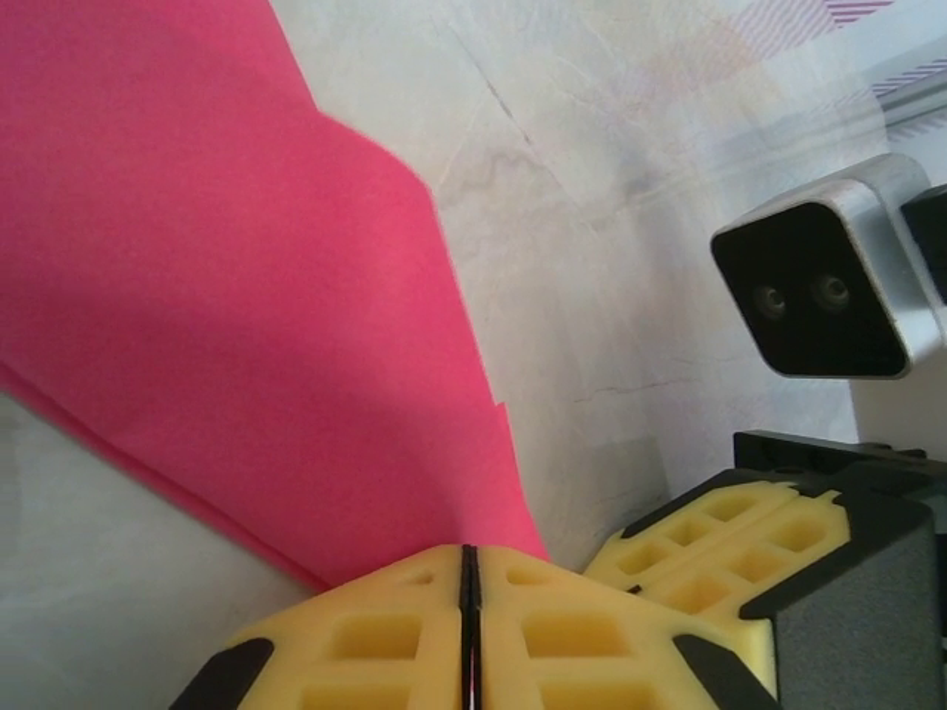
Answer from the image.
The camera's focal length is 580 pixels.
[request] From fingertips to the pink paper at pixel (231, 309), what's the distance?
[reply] 5.5 cm
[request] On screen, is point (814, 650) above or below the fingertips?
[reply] below
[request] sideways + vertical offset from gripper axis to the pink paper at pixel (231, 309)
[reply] left 3.3 cm, up 4.3 cm
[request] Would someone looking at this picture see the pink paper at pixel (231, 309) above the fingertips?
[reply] yes
